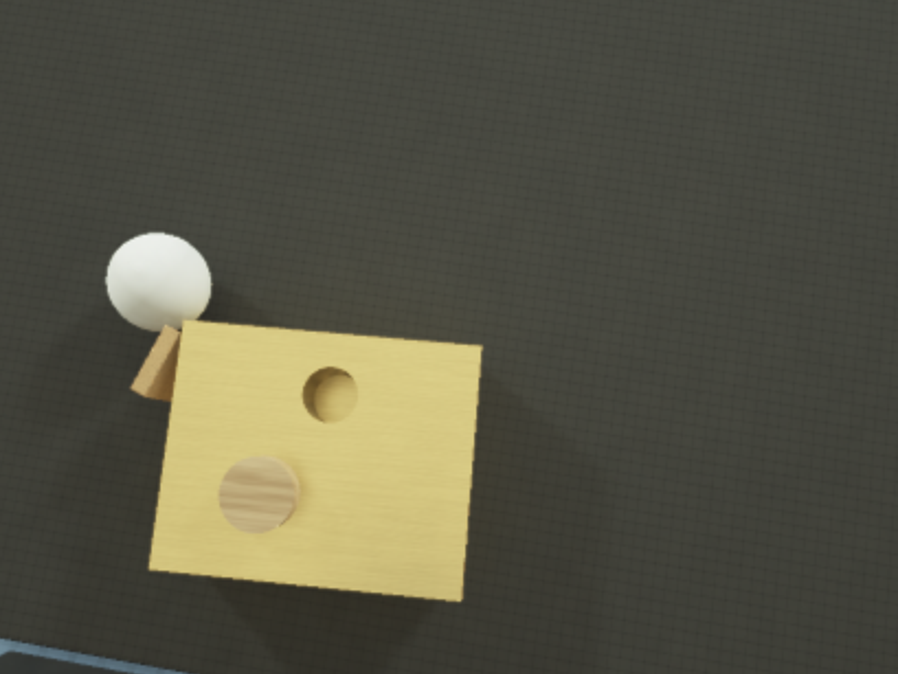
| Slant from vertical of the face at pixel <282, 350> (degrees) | 90 |
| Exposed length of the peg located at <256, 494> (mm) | 18 |
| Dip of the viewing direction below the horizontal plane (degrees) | 79 |
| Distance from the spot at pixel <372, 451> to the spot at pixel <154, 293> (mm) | 172 |
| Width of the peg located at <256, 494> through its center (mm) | 45 |
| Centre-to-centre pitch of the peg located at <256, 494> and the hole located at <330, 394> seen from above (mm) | 72 |
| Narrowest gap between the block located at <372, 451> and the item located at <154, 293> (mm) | 9 |
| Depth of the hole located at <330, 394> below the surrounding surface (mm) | 43 |
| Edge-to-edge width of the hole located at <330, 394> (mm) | 35 |
